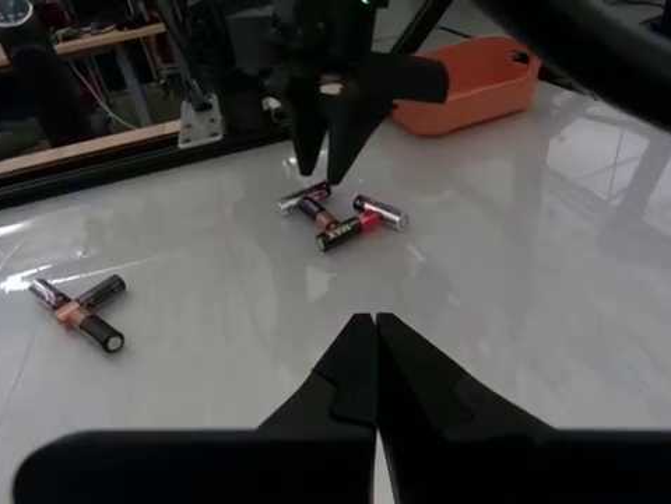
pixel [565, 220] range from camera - 0.325 m
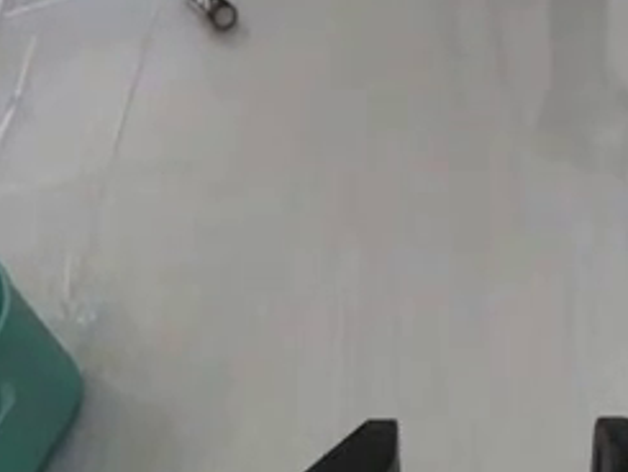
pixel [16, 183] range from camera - 0.424 m
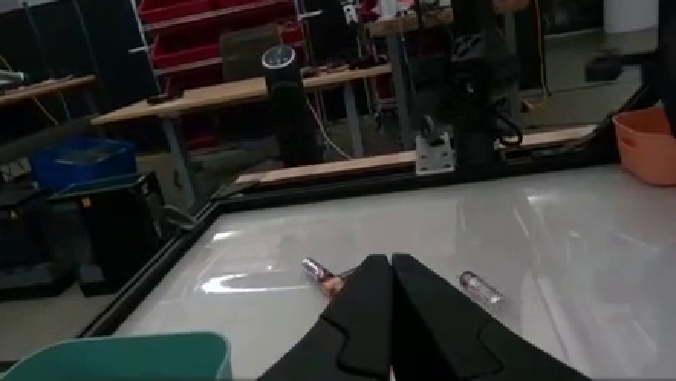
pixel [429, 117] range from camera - 0.666 m
